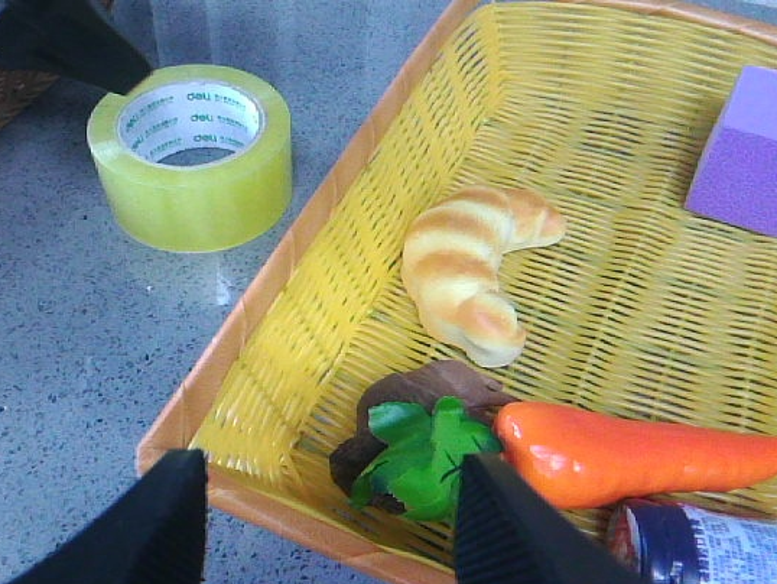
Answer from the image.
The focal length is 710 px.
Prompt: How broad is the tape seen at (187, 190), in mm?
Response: ~105 mm

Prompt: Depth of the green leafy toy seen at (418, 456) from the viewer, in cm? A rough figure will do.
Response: ~25 cm

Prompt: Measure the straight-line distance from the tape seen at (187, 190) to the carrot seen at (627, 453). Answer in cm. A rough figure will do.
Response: ~24 cm

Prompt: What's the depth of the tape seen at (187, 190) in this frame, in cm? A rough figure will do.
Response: ~37 cm

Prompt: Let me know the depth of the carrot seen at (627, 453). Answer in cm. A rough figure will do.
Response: ~27 cm

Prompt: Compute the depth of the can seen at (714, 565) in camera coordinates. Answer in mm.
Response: ~239 mm

